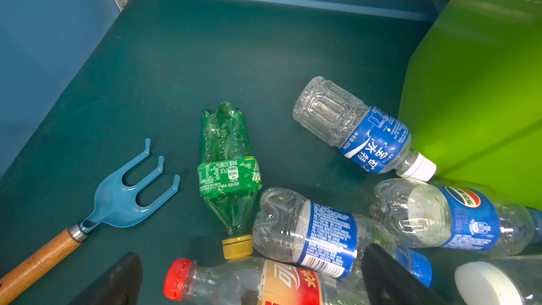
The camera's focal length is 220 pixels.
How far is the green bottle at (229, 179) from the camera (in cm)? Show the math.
Real span ≈ 6.4 cm
Opposite edges: (199, 185), (259, 175)
Span in the image = √((259 - 199)² + (185 - 175)²) = 61 px
Distance = focal length × real span / span in the image = 220 × 6.4 / 61 = 23.1 cm
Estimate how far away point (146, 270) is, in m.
0.227
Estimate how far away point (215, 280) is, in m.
0.190
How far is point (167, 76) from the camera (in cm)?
34.6
